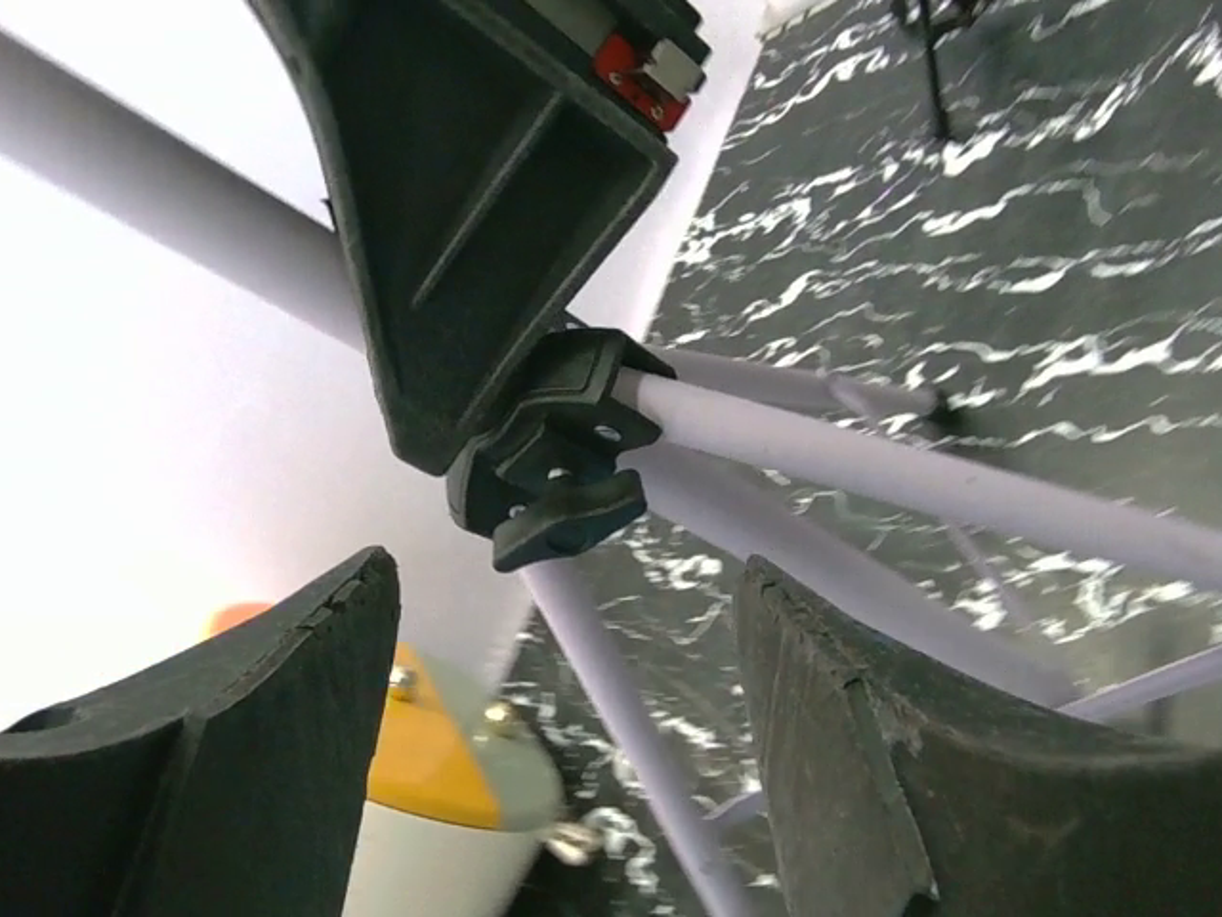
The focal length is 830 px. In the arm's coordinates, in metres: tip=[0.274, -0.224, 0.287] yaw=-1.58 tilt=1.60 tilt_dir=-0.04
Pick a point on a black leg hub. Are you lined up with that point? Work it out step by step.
Black leg hub: at (548, 469)
Spot straight below the gripper: (1187, 862)
Offset right in the image ≈ -0.010 m
Offset up in the image ≈ 0.032 m
Image right, in the arm's axes = (cos(yaw), sin(yaw)) = (cos(-1.58), sin(-1.58)) = (-0.009, -1.000)
Image up, in the arm's axes = (-sin(yaw), cos(yaw)) = (1.000, -0.009)
Move = offset right × image right + offset up × image up = -0.010 × (-0.009, -1.000) + 0.032 × (1.000, -0.009) = (0.032, 0.010) m
New position = tip + move = (0.274, -0.224) + (0.032, 0.010) = (0.306, -0.214) m
Distance to move = √(0.032² + 0.010²) = 0.034 m
Lined up (within 0.02 m)? 0.034 ≥ 0.02, so no
